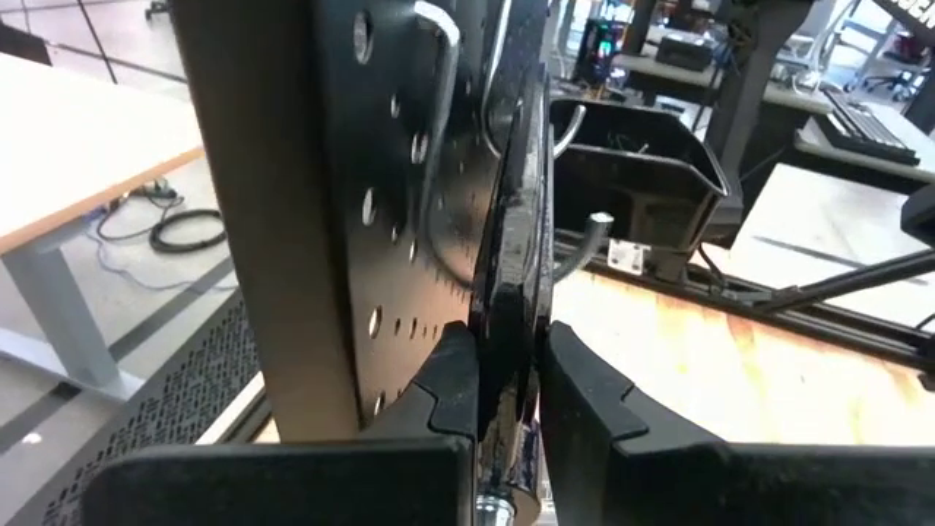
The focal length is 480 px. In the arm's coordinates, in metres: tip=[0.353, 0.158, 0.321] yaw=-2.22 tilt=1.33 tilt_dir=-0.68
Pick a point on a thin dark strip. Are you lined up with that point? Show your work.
Thin dark strip: pixel (512, 278)
Going straight down, the gripper lands at: (515, 350)
Gap right in the picture ≈ -0.005 m
Gap up in the picture ≈ -0.004 m
Picture right, in the arm's axes = (cos(yaw), sin(yaw)) = (cos(-2.22), sin(-2.22)) = (-0.605, -0.797)
Picture up, in the arm's axes = (-sin(yaw), cos(yaw)) = (0.797, -0.605)
Move = gap right · picture right + gap up · picture up = -0.005 · (-0.605, -0.797) + (-0.004) · (0.797, -0.605) = (0.000, 0.006) m
Target = tip + move = (0.353, 0.158) + (0.000, 0.006) = (0.353, 0.164) m
Distance to move = √(0.000² + 0.006²) = 0.006 m
Lined up (within 0.02 m)? 0.006 < 0.02, so yes
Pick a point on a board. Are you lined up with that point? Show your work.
Board: pixel (338, 206)
Going straight down, the gripper lands at: (515, 350)
Gap right in the picture ≈ -0.036 m
Gap up in the picture ≈ -0.014 m (measured in the arm's xy plane; from this camera angle, the point appears above the landing spot)
Picture right, in the arm's axes = (cos(yaw), sin(yaw)) = (cos(-2.22), sin(-2.22)) = (-0.605, -0.797)
Picture up, in the arm's axes = (-sin(yaw), cos(yaw)) = (0.797, -0.605)
Move = gap right · picture right + gap up · picture up = -0.036 · (-0.605, -0.797) + (-0.014) · (0.797, -0.605) = (0.011, 0.037) m
Target = tip + move = (0.353, 0.158) + (0.011, 0.037) = (0.364, 0.195) m
Distance to move = √(0.011² + 0.037²) = 0.039 m
Lined up (within 0.02 m)? 0.039 ≥ 0.02, so no
